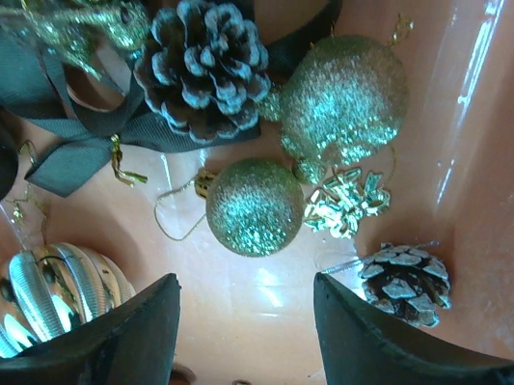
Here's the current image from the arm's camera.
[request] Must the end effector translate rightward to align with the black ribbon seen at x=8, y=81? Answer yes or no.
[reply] no
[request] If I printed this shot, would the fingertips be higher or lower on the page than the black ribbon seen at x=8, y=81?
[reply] The fingertips are lower in the shot.
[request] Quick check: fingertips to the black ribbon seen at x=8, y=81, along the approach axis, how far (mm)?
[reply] Roughly 43 millimetres ahead of the tips.
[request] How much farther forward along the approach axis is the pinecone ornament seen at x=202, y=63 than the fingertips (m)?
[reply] It's 0.014 metres.
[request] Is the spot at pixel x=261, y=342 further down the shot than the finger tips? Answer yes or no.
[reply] Yes.
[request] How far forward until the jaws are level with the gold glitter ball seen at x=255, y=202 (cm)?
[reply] It's 1.7 centimetres.
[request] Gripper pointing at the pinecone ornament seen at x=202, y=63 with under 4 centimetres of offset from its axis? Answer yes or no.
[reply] no
